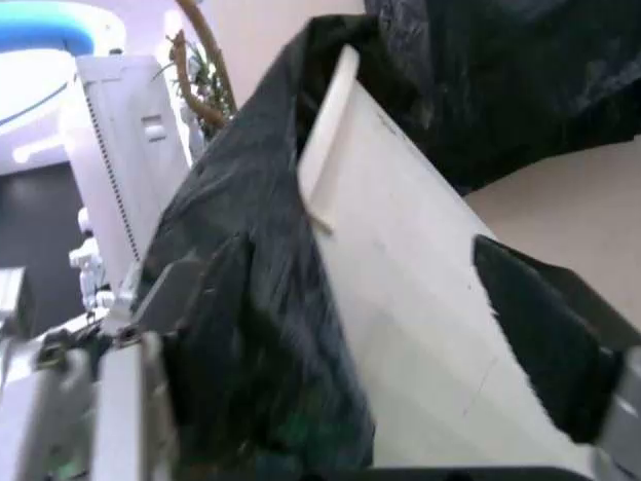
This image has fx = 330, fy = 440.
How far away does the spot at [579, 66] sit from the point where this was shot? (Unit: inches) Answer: 12.8 in
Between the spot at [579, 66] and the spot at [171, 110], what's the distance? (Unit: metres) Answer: 1.349 m
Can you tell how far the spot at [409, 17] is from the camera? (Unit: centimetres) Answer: 43.5 cm
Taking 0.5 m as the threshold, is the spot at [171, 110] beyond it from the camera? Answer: yep
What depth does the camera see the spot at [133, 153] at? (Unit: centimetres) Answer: 122.0 cm
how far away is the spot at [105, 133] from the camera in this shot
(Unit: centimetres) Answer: 116.5 cm
